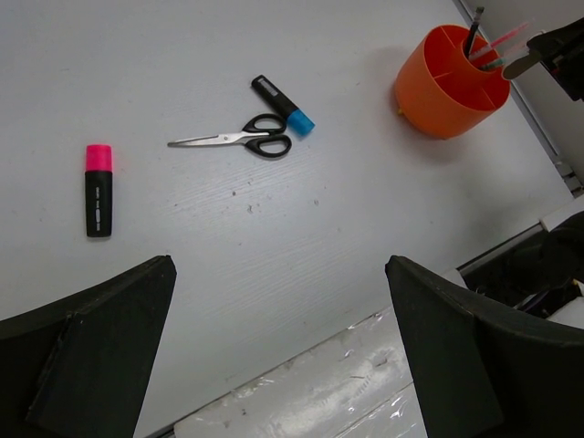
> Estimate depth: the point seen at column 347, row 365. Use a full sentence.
The depth of the point seen at column 347, row 365 is 41.6cm.
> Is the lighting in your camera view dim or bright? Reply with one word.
Dim
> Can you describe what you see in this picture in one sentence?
A pair of scissors and two capped markers lie on a pale tabletop near an orange holder with pens in it, with dark gripper fingers at the bottom of the view.
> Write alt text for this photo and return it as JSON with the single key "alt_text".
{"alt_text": "Wrist-camera view of a pale table with scissors, two markers and an orange pen holder"}
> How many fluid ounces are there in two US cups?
16 fluid ounces
